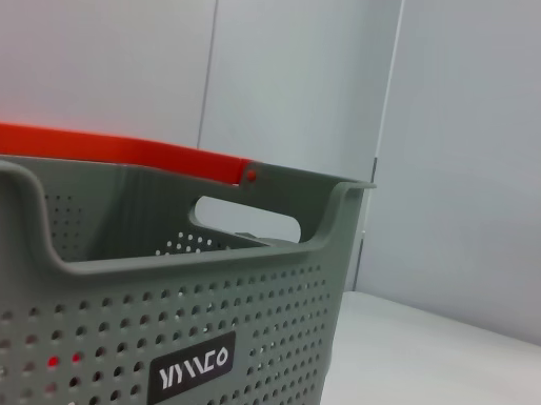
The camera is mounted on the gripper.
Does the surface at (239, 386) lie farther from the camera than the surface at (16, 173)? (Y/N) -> Y
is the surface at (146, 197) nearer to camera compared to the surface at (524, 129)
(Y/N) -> Y
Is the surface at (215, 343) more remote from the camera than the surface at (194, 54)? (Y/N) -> N
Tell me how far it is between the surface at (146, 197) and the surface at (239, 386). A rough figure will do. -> approx. 260 mm
